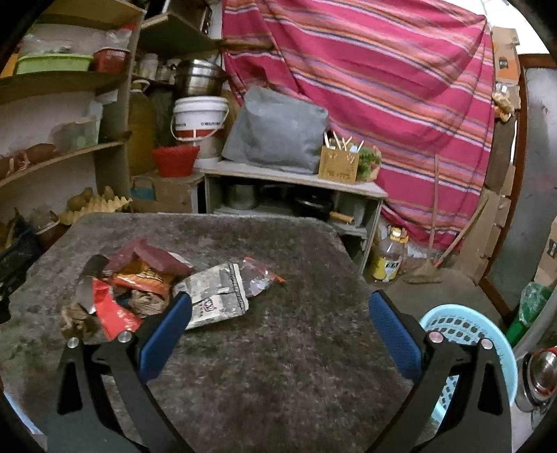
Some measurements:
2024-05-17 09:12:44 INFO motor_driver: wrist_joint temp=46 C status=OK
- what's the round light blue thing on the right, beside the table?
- A plastic basin or tub
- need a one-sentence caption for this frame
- Two dark gripper fingers reach over a dark tabletop with a pile of crumpled cloths, in a cluttered room with a striped textile hanging behind.
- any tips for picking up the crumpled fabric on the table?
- Pinch a raised fold and lift slowly
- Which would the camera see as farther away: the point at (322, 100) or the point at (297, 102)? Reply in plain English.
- The farther one is the point at (322, 100).
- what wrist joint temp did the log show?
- The log showed a wrist joint temperature of 46 C.
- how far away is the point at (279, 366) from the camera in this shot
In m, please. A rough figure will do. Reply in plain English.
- 0.20 m from the camera.
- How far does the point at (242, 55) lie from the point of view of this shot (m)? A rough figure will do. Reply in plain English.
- That's 0.94 m.
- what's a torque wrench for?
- It tightens a nut or bolt to a specific torque so it isn't too loose or overtightened.
